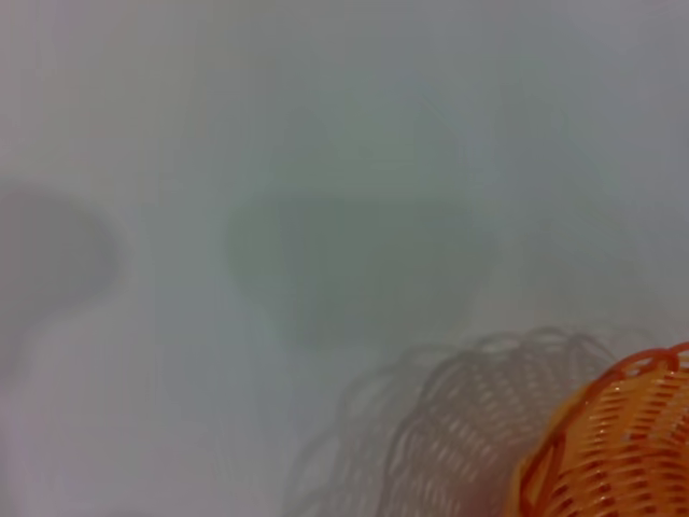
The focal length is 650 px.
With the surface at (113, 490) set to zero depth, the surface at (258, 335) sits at 35 mm.
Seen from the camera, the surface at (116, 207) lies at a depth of 179 mm.
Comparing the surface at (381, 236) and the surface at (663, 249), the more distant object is the surface at (663, 249).
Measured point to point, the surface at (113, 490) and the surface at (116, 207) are 73 mm apart.
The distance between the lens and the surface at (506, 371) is 254 mm.
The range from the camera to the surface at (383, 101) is 256 mm.
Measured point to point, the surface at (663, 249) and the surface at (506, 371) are 156 mm apart.
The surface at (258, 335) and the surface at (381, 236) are 65 mm apart.
